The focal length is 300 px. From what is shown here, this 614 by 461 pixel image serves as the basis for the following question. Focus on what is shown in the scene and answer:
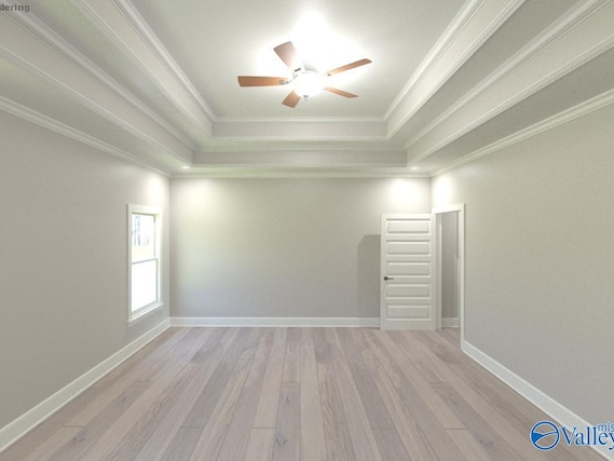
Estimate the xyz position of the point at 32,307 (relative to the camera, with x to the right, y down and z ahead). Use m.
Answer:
(-2.24, 0.63, 2.37)

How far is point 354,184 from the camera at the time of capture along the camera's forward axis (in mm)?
4957

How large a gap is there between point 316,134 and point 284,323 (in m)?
2.99

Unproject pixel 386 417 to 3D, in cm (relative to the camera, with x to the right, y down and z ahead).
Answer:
(67, 158, 256)

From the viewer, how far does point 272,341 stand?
424 centimetres

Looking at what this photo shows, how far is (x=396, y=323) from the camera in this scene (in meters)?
4.84

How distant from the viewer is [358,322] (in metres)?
4.96

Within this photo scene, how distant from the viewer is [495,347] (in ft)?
11.0

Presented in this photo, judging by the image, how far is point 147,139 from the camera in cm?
302

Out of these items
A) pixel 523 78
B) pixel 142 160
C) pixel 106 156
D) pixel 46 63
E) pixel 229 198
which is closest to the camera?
pixel 46 63

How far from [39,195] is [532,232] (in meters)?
4.36

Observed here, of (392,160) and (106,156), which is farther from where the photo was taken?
(392,160)

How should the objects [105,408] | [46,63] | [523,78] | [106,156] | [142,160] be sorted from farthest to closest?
[142,160], [106,156], [105,408], [523,78], [46,63]

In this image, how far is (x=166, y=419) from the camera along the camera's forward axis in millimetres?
2470

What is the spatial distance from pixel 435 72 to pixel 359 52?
666 millimetres

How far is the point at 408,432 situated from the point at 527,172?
255 centimetres

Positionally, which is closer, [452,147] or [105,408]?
[105,408]

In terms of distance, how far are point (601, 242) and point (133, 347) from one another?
191 inches

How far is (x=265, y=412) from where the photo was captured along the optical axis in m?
2.57

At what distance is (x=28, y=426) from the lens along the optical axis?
2.28 metres

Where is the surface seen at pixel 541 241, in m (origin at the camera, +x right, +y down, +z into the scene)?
(2.10, 0.10, 2.77)

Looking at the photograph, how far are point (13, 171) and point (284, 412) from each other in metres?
2.88

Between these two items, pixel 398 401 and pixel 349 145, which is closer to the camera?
pixel 398 401
